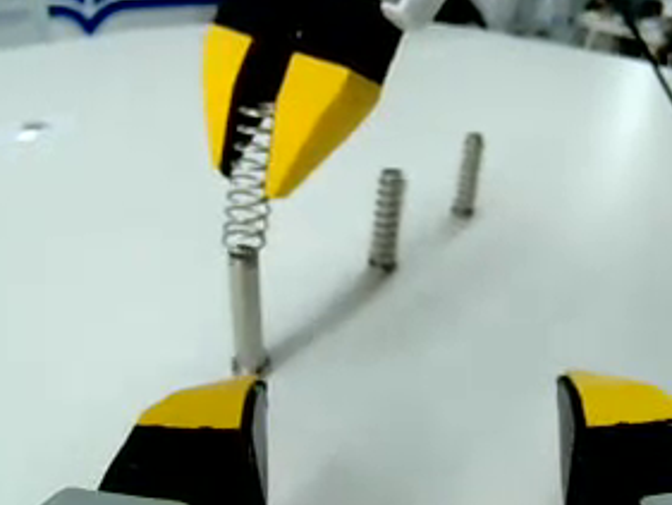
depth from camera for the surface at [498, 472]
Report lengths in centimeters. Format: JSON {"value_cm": 16.6}
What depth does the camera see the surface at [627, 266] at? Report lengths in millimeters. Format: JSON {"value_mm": 286}
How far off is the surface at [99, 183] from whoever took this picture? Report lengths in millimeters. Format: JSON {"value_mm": 348}
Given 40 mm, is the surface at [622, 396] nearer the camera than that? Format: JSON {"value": false}
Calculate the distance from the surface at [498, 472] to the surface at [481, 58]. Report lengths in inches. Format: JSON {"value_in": 38.9}
